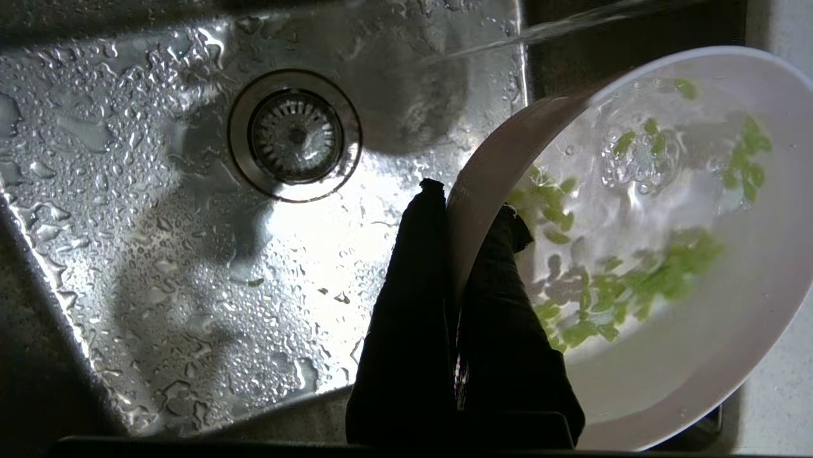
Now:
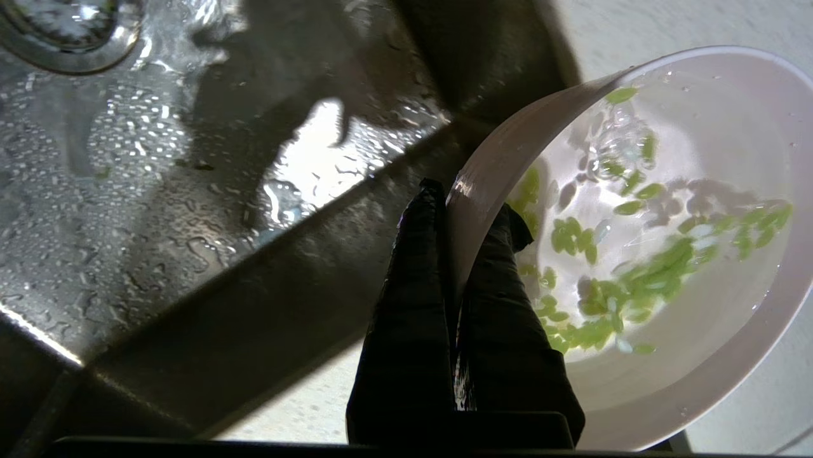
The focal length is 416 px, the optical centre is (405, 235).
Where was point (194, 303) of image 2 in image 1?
[284, 419]
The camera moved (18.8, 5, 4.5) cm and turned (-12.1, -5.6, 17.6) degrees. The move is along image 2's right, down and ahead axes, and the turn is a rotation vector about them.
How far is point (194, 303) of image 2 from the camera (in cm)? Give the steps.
In image 1: (284, 419)
Lens distortion: small
With the camera's turn undone = (284, 419) rotated by (12.1, 5.6, -17.6) degrees = (376, 340)
Disparity in x = 376 - 194 = 182 px
Pixels from centre = 376 - 405 = -29 px
Depth = (focal length · move right - pixels from centre · move ahead) / disparity = (416 · 18.8 - (-29) · 4.5) / 182 = (7820.8 - (-130.5)) / 182 = 7951.3 / 182 = 43.7 cm
